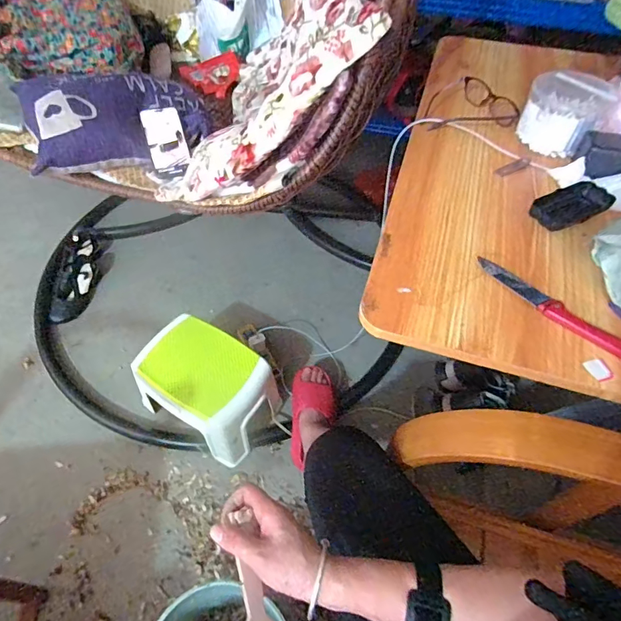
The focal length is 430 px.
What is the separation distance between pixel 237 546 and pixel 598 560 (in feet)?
1.803

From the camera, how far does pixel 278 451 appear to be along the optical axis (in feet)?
3.456

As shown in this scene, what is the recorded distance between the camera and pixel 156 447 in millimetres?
1035

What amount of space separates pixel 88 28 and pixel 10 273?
761 mm

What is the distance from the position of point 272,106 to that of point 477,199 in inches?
13.11

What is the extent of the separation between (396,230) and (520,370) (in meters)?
0.230

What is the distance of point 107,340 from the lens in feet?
3.987

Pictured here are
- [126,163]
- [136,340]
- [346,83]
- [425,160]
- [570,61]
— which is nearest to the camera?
[346,83]

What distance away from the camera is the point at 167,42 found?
1.262 m

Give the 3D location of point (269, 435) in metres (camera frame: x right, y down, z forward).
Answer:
(-0.103, 0.305, 1.046)

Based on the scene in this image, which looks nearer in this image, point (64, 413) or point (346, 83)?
point (346, 83)

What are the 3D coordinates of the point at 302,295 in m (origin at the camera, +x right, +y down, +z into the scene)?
(-0.029, -0.048, 1.396)

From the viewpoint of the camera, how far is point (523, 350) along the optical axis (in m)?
0.473

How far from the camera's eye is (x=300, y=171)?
0.710 m

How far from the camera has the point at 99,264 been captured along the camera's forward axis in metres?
1.333

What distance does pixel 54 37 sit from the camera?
3.015 feet

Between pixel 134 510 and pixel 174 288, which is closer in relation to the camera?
pixel 134 510

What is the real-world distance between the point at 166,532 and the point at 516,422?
0.764m

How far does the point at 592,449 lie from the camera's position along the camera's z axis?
0.520 metres

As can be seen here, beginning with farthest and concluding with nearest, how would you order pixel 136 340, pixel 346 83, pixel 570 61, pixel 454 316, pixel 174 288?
pixel 174 288 → pixel 136 340 → pixel 570 61 → pixel 346 83 → pixel 454 316

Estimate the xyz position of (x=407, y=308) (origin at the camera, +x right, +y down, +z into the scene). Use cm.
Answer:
(10.9, -0.2, 50.0)

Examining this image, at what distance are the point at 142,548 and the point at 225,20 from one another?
126.8 cm

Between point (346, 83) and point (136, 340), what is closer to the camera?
point (346, 83)
